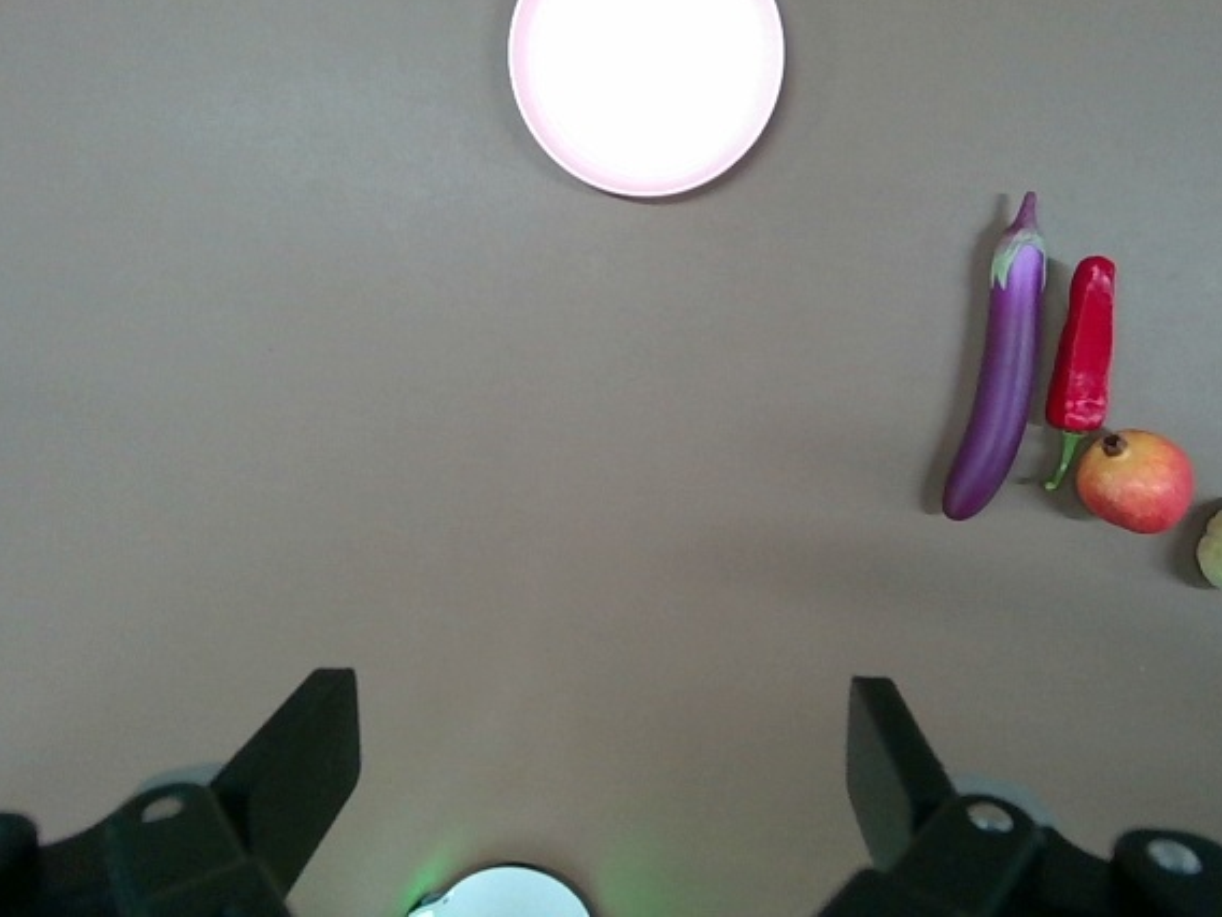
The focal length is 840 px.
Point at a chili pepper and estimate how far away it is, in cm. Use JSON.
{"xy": [1076, 399], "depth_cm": 61.6}
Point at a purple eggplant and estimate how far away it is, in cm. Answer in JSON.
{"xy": [1001, 410], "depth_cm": 61.6}
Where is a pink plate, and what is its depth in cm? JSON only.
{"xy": [646, 33], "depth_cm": 61.3}
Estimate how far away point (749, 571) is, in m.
0.68
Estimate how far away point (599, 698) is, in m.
0.69
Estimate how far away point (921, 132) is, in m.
0.63
